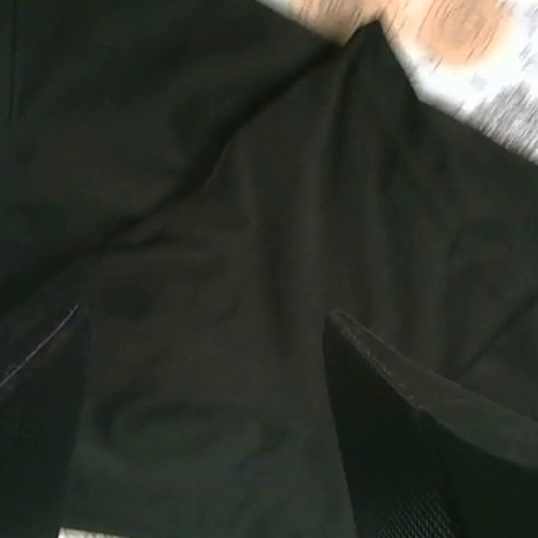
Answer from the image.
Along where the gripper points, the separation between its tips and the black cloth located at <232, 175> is 0.078 meters.
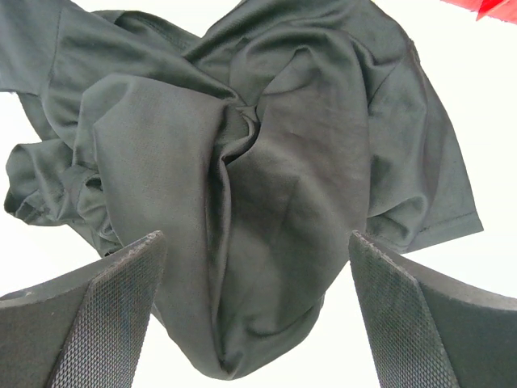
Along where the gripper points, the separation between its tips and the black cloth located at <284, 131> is 0.085 meters.
